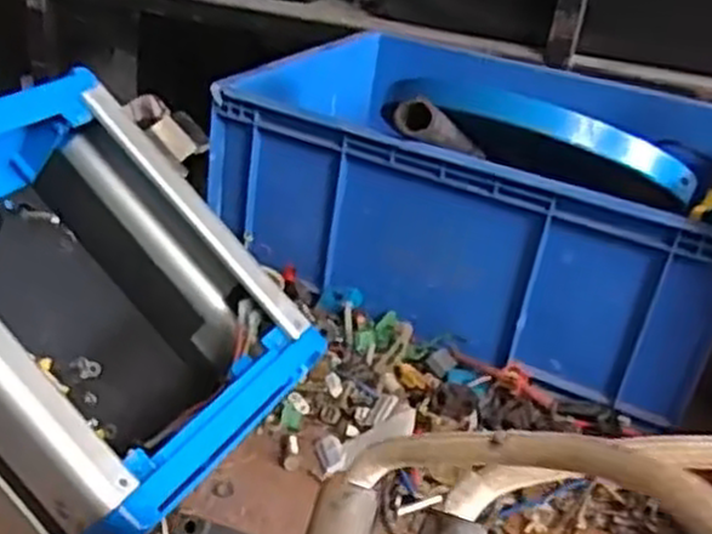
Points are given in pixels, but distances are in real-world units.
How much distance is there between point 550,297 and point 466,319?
0.260ft

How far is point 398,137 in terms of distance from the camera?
715 millimetres

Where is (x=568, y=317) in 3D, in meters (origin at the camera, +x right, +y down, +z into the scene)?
(0.168, 0.041, 0.706)

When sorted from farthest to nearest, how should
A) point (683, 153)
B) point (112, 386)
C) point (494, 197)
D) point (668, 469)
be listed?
point (683, 153) → point (494, 197) → point (112, 386) → point (668, 469)

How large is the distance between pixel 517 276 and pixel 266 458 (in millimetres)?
250

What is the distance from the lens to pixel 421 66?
3.326 feet

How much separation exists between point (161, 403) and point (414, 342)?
25.3 centimetres

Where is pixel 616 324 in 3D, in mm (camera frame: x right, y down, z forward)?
(200, 45, 688)

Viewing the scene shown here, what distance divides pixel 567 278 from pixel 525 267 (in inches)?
1.28

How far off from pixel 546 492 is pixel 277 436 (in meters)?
0.20

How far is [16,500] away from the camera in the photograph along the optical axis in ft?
1.48

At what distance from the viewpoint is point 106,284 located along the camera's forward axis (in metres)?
0.62

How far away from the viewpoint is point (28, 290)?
57.1 cm

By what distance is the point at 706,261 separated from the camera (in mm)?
637

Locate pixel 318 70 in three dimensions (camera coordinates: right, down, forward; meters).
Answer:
(-0.044, -0.223, 0.992)

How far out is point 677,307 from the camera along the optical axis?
66.4 centimetres

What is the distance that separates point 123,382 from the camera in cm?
58.3

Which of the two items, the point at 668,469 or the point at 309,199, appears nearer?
the point at 668,469

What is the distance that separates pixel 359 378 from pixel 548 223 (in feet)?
0.63

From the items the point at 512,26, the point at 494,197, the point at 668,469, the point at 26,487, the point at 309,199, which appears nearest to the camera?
the point at 668,469

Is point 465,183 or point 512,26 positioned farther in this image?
point 512,26

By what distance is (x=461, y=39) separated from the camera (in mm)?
1045

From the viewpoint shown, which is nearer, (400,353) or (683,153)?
(400,353)
